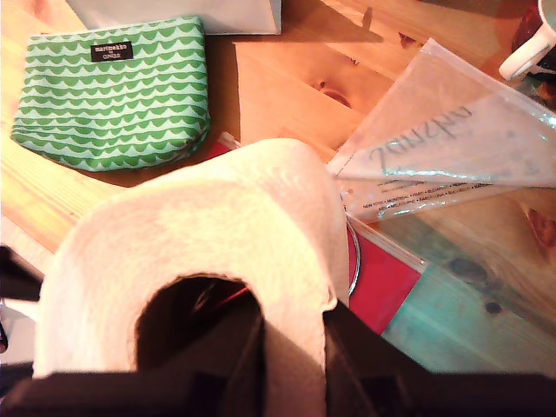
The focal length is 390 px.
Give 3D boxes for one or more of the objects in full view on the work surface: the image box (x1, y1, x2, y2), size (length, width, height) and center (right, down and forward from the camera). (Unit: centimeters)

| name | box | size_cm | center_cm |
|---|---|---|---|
| green patterned pouch | [11, 17, 210, 171] | [22.1, 15.7, 5.4] | [-18.0, -12.0, 44.4] |

